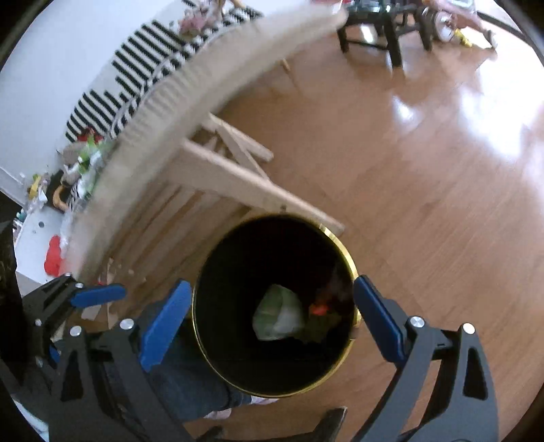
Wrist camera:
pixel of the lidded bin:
Not found
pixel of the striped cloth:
(135, 78)
